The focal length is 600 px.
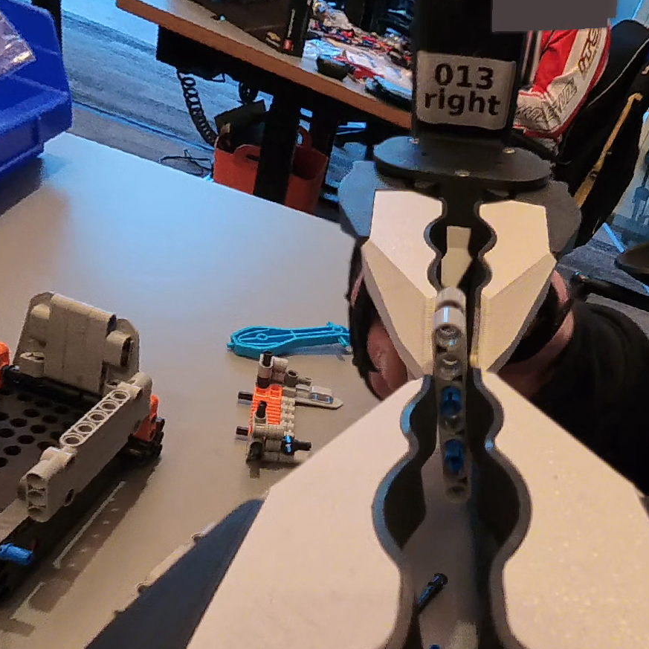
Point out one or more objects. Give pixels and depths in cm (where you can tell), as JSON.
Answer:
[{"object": "small orange-grey assembly", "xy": [275, 416]}, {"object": "grey table", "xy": [175, 254], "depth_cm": 50.6}]

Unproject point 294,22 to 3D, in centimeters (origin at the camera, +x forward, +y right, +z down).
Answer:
(162.3, -3.9, -68.6)

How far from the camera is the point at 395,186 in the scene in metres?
0.24

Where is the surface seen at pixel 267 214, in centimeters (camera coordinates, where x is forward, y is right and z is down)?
(62.7, -4.5, -9.8)

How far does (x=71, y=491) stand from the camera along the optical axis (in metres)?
0.24

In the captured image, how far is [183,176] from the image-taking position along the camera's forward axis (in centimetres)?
64.7

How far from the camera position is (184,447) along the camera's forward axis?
0.33 metres

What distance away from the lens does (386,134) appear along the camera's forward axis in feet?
5.71

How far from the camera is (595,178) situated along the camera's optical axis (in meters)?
1.94

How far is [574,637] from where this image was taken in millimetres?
61

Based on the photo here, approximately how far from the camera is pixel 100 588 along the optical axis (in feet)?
0.81
